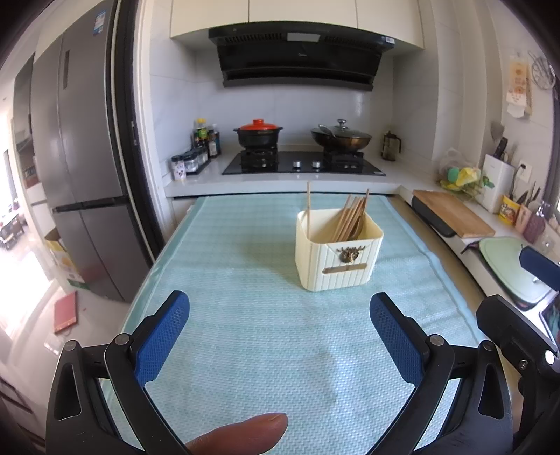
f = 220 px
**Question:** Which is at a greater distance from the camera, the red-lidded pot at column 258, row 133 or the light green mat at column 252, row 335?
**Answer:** The red-lidded pot.

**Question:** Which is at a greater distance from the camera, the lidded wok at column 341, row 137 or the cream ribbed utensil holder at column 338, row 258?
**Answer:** The lidded wok.

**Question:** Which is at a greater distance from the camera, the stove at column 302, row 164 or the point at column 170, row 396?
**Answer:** The stove at column 302, row 164.

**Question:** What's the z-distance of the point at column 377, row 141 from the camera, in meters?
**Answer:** 1.25 m.

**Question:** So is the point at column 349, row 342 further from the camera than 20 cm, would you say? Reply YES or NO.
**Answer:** YES.

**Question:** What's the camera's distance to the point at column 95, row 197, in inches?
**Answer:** 30 in.

